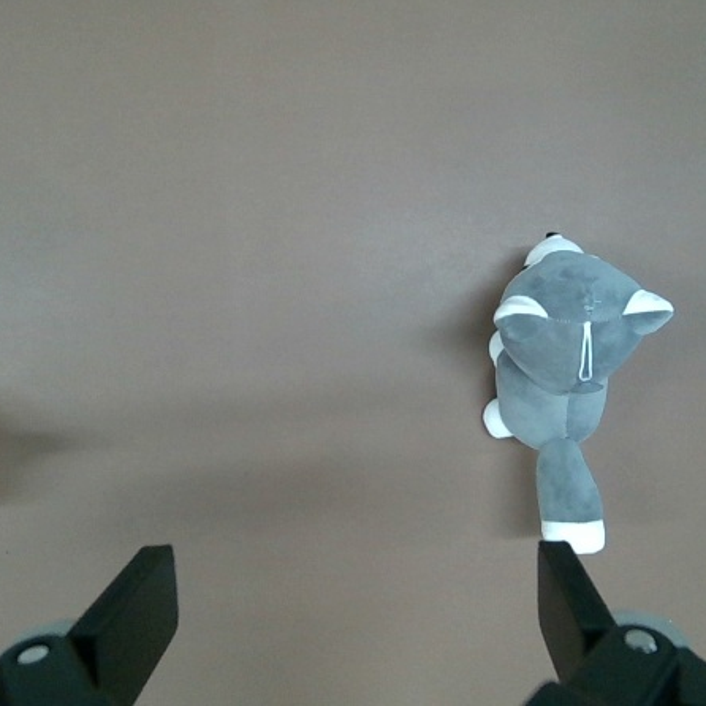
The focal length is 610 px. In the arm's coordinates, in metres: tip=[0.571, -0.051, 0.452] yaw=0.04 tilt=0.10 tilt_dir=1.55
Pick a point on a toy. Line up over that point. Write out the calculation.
Toy: pixel (572, 318)
Spot straight below the gripper: (381, 382)
Gap right in the picture ≈ 0.149 m
Gap up in the picture ≈ 0.061 m
Picture right, in the arm's axes = (cos(yaw), sin(yaw)) = (cos(0.04), sin(0.04)) = (0.999, 0.040)
Picture up, in the arm's axes = (-sin(yaw), cos(yaw)) = (-0.040, 0.999)
Move = gap right × picture right + gap up × picture up = 0.149 × (0.999, 0.040) + 0.061 × (-0.040, 0.999) = (0.146, 0.067) m
Target = tip + move = (0.571, -0.051) + (0.146, 0.067) = (0.717, 0.016) m
Distance to move = √(0.146² + 0.067²) = 0.161 m
Lined up to begin with (within 0.02 m)? 0.161 ≥ 0.02, so no
